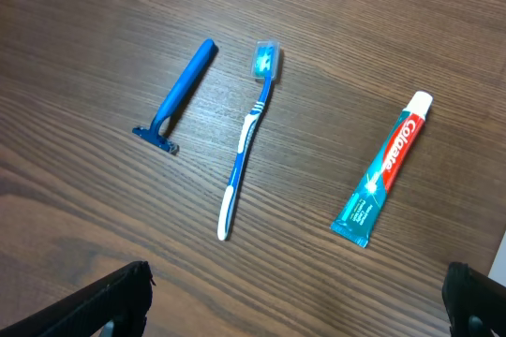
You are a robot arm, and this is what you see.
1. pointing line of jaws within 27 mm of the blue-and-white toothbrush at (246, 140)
No
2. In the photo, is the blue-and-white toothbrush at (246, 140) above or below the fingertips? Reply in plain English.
The blue-and-white toothbrush at (246, 140) appears above the fingertips in the photo.
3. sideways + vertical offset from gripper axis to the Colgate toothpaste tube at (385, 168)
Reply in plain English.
The in-plane displacement from the gripper axis to the Colgate toothpaste tube at (385, 168) amounts to 74 mm to the right and 41 mm down.
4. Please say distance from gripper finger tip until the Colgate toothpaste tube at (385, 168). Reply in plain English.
From the end effector fingertips to the Colgate toothpaste tube at (385, 168) it is 183 mm.
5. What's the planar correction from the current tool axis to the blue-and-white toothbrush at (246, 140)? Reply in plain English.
Aligning the claw with the blue-and-white toothbrush at (246, 140) in gripper coordinates takes 47 mm to the left and 27 mm down.
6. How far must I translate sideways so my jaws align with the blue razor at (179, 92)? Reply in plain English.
Relative to the jaws, the side-to-side position of the blue razor at (179, 92) is 109 mm to the left.
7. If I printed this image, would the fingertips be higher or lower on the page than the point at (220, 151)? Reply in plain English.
In the image, the fingertips appear lower than the point at (220, 151).
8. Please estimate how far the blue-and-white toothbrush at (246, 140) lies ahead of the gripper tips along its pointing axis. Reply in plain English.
The blue-and-white toothbrush at (246, 140) lies ahead of the gripper tips, along the gripper axis, by 190 mm.
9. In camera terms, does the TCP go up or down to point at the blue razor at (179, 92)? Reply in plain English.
To point straight at the blue razor at (179, 92), the robot's hand shifts in its camera picture up.
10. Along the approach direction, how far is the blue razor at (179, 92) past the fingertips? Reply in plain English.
The forward distance from the fingertips along the gripper's axis to the blue razor at (179, 92) is 207 mm.
